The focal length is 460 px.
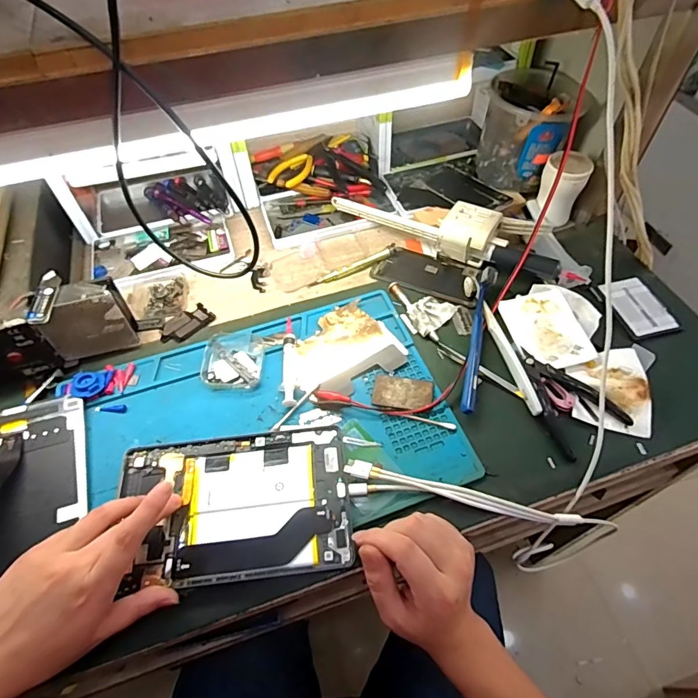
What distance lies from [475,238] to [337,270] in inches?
6.80

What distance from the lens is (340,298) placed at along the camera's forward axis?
1.818 feet

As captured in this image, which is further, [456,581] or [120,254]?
[120,254]

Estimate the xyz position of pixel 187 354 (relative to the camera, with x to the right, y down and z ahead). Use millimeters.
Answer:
(-181, 6, 512)

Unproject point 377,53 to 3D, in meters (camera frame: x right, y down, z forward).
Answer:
(0.023, -0.233, 0.360)

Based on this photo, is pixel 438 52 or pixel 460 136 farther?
pixel 460 136

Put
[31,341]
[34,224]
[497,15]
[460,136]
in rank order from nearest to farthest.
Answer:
[497,15]
[31,341]
[34,224]
[460,136]

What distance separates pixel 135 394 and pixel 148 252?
220 millimetres

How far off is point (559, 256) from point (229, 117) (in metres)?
0.42

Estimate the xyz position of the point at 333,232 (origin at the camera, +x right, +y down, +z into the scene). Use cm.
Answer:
(-2.2, -15.9, 62.3)

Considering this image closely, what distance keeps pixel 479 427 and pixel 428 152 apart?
480 mm

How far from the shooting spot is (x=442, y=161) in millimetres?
703

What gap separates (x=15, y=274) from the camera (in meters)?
0.47

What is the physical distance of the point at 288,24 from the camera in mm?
323

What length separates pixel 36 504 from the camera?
40.6 cm

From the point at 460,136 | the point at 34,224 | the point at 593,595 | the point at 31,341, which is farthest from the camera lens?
the point at 593,595

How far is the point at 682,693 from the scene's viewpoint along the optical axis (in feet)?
2.97

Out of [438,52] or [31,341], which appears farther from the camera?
[31,341]

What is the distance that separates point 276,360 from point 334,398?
0.267 ft

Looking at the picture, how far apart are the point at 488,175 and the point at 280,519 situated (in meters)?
0.54

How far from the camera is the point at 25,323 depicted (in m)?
0.44

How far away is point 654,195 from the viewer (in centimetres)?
122.0

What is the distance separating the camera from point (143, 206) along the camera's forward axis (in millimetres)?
692
